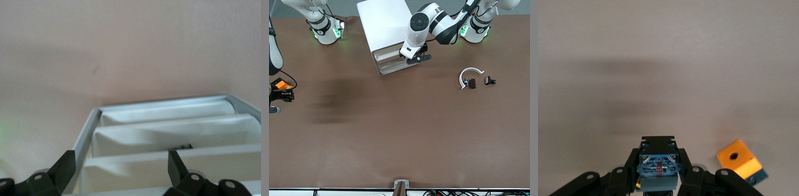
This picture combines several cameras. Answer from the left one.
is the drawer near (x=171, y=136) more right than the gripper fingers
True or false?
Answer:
true
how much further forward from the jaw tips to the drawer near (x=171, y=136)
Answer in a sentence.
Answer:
The remaining forward travel before the fingers are even with the drawer near (x=171, y=136) is 10.0cm.
